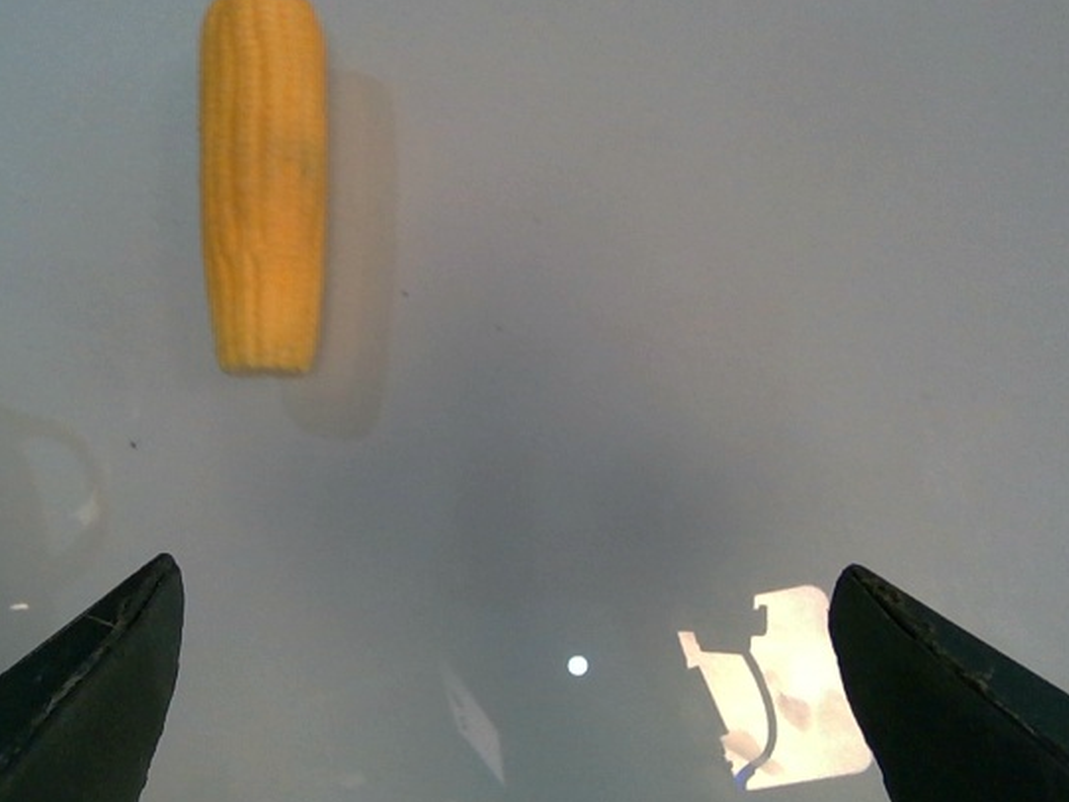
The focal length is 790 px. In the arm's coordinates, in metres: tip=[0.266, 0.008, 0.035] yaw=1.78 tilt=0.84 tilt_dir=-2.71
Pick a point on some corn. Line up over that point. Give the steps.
Corn: at (263, 56)
Spot straight below the gripper: (591, 628)
Error right in the image ≈ -0.110 m
Error up in the image ≈ 0.207 m
Image right, in the arm's axes = (cos(yaw), sin(yaw)) = (cos(1.78), sin(1.78)) = (-0.208, 0.978)
Image up, in the arm's axes = (-sin(yaw), cos(yaw)) = (-0.978, -0.208)
Move = error right × image right + error up × image up = -0.110 × (-0.208, 0.978) + 0.207 × (-0.978, -0.208) = (-0.180, -0.151) m
Goal = tip + move = (0.266, 0.008) + (-0.180, -0.151) = (0.086, -0.143) m
Distance to move = √((-0.180)² + (-0.151)²) = 0.235 m
Already lined up (within 0.02 m)? 0.235 ≥ 0.02, so no
